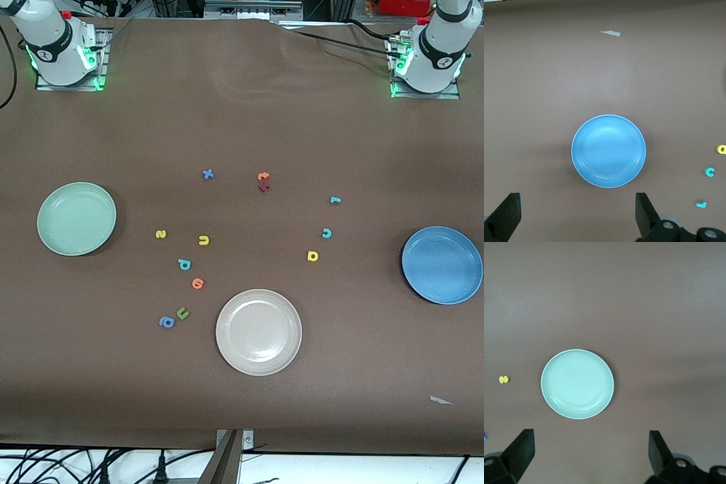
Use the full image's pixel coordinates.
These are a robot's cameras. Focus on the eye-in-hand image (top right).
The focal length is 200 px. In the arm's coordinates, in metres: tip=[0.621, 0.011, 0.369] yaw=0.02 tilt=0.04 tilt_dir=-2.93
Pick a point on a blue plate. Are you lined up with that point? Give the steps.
Blue plate: pixel (608, 151)
Spot straight below the gripper: (593, 132)
Offset right in the picture ≈ 0.041 m
Offset up in the picture ≈ -0.051 m
Picture right, in the arm's axes = (cos(yaw), sin(yaw)) = (cos(0.02), sin(0.02)) = (1.000, 0.020)
Picture up, in the arm's axes = (-sin(yaw), cos(yaw)) = (-0.020, 1.000)
Move = offset right * picture right + offset up * picture up = 0.041 * (1.000, 0.020) + (-0.051) * (-0.020, 1.000) = (0.042, -0.050) m
New position = tip + move = (0.621, 0.011) + (0.042, -0.050) = (0.663, -0.039) m
Distance to move = sqrt(0.042^2 + (-0.050)^2) = 0.065 m
Lined up (within 0.02 m)? 0.065 >= 0.02, so no
